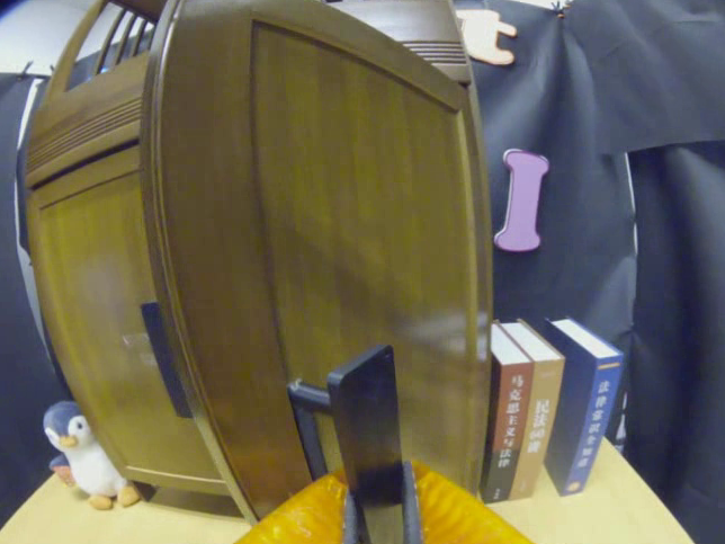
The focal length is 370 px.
closer to viewer pixel x=98, y=290 vs pixel x=193, y=399 - Pixel x=193, y=399
3D dist pixel x=637, y=317 to pixel x=110, y=388 - 125.9 centimetres
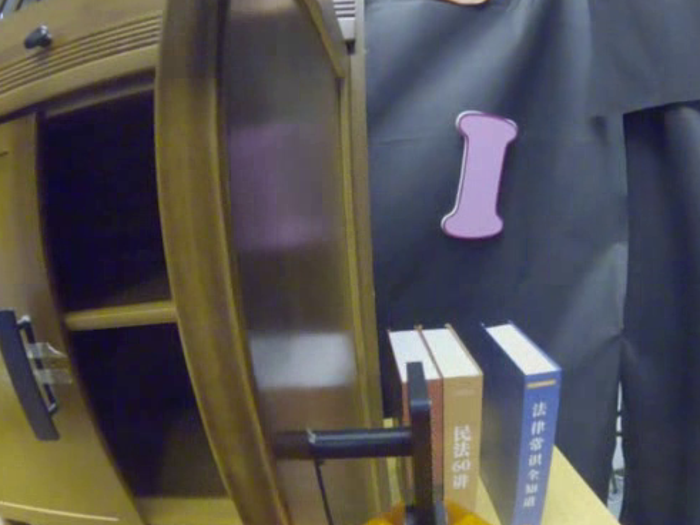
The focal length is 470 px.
closer to viewer pixel x=52, y=231 vs pixel x=546, y=193 - Pixel x=52, y=231
3D dist pixel x=64, y=296 to pixel x=63, y=394 - 10.8 centimetres
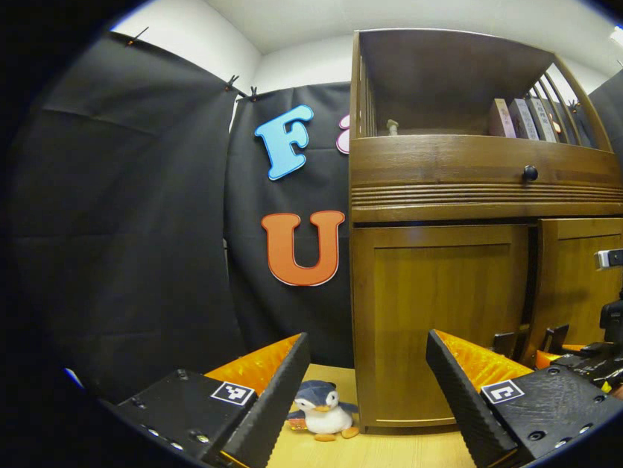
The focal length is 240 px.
closer to viewer pixel x=504, y=260 vs pixel x=205, y=266 - Pixel x=504, y=260
3D dist pixel x=276, y=58 to pixel x=271, y=309 - 160.7 centimetres
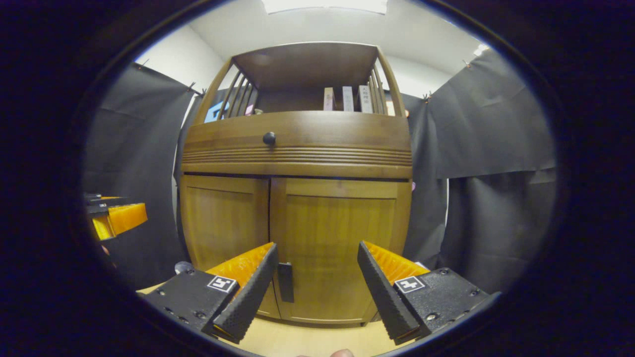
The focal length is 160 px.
closer to viewer pixel x=366, y=80 vs pixel x=411, y=170 - Pixel x=411, y=170
3D dist pixel x=213, y=208 to pixel x=411, y=170 - 41.6 centimetres
